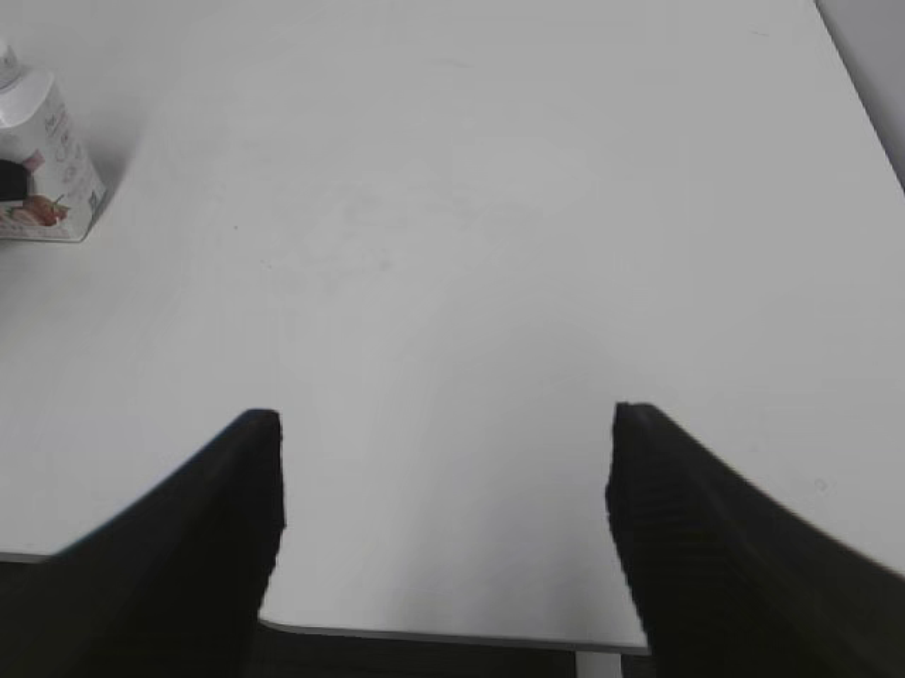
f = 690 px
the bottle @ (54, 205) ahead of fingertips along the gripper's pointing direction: 32.5 cm
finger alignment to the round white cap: left 23.4 cm / up 3.6 cm
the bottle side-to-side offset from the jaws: left 23.6 cm
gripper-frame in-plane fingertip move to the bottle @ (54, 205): left 23.6 cm / down 4.4 cm
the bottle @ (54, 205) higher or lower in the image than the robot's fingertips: higher
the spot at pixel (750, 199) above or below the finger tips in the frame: above
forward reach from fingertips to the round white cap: 31.1 cm
